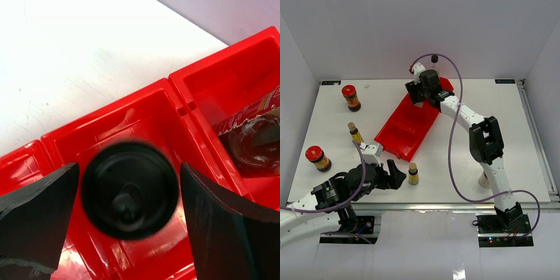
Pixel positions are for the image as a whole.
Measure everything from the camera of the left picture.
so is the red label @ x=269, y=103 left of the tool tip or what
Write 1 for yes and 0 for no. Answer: 0
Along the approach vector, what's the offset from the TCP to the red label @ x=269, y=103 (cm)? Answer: Roughly 3.0 cm.
